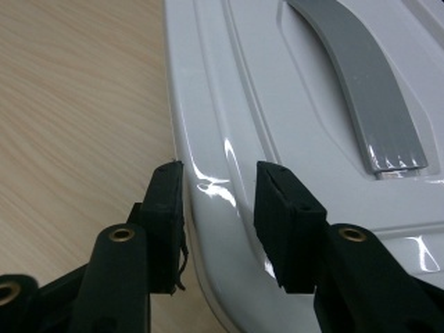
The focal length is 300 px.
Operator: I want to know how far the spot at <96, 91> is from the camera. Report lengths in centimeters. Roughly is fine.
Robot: Close to 29 centimeters.
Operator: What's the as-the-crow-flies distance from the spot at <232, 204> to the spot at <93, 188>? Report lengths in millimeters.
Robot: Somewhere around 173 millimeters.
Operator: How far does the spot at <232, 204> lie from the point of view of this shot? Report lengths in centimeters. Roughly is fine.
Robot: The spot at <232, 204> sits about 11 centimeters away.
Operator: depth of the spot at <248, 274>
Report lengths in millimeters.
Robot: That's 95 millimeters.
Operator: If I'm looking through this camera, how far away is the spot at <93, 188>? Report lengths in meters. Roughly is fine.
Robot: I'd say 0.24 meters.
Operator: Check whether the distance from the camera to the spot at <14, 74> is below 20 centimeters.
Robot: No
